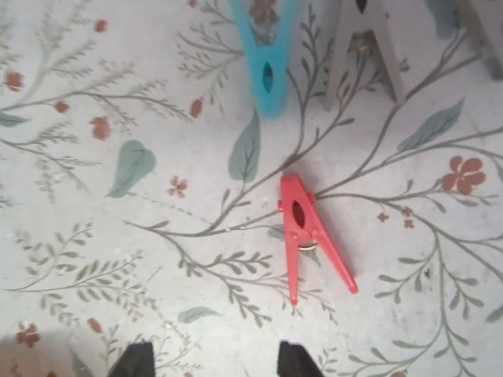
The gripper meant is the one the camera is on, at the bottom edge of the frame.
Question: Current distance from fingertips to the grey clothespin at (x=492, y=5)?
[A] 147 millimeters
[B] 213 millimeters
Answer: A

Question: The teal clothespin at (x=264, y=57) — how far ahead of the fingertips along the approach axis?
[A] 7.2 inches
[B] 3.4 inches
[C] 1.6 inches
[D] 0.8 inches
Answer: B

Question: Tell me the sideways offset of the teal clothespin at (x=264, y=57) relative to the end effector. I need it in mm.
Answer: right 20 millimeters

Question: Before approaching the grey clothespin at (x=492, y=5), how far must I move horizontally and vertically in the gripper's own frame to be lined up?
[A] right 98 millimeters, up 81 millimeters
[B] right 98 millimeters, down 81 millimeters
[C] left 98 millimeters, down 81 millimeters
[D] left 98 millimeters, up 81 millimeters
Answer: A

